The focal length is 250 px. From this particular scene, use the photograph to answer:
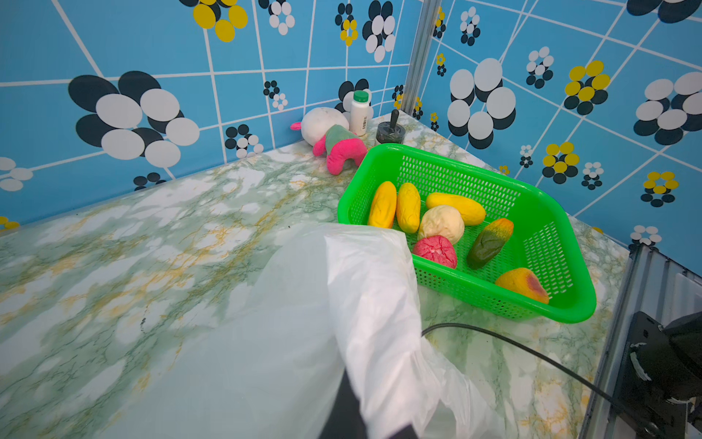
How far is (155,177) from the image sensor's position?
49.3cm

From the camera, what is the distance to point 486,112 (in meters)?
0.709

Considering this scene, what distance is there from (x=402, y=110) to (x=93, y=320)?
0.871m

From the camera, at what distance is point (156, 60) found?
405 millimetres

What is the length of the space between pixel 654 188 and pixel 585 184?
0.365 feet

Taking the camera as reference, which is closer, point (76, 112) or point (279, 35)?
point (76, 112)

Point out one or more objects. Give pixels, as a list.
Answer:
- green basket (474, 296)

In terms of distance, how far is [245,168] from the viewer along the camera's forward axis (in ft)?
1.776

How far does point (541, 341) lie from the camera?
0.371 meters

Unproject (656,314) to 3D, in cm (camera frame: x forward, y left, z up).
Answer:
(42.7, -50.4, -18.4)

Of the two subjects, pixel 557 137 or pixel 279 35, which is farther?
pixel 557 137

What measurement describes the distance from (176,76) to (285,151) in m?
0.237

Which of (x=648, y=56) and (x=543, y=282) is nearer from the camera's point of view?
(x=543, y=282)

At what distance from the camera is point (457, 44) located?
2.311ft

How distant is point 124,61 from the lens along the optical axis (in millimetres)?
382

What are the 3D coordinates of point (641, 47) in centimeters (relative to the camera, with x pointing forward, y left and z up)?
(46.5, -52.3, 27.7)

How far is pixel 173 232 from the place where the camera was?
408mm

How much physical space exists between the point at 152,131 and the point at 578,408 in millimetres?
774
